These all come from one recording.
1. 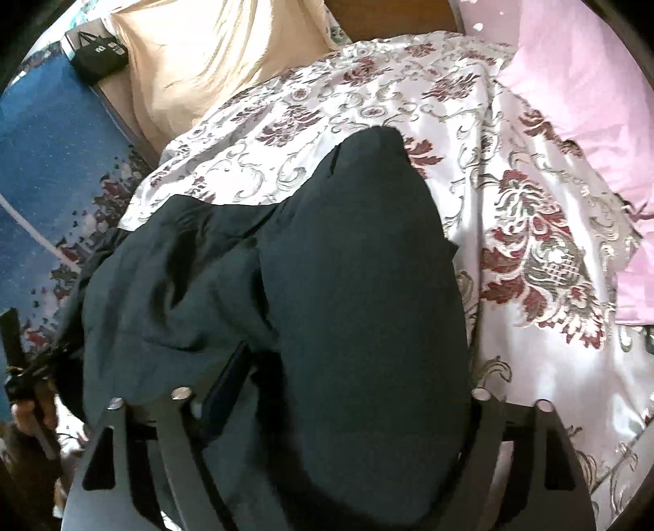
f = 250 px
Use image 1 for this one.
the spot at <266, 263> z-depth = 13 cm
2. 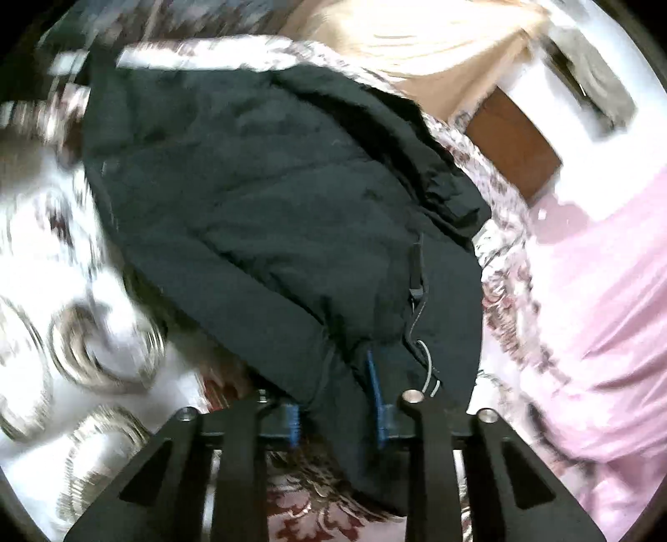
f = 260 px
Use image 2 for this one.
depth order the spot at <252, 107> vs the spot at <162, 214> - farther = the spot at <252, 107>
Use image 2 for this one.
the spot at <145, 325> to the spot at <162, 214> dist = 6 cm
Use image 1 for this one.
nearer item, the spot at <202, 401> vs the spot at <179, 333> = the spot at <202, 401>
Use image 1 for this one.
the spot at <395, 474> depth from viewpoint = 6 cm
